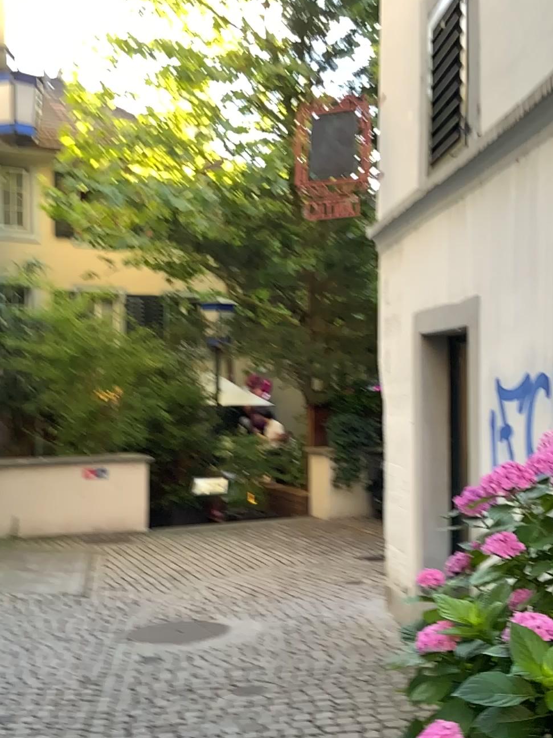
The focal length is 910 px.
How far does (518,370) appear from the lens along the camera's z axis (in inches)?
162

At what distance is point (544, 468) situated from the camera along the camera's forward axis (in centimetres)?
186

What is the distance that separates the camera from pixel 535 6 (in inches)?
155

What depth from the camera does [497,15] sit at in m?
4.55

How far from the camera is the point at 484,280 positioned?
4.67 meters

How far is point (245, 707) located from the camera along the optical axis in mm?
4289

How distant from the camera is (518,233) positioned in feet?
13.5

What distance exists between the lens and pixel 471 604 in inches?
75.3
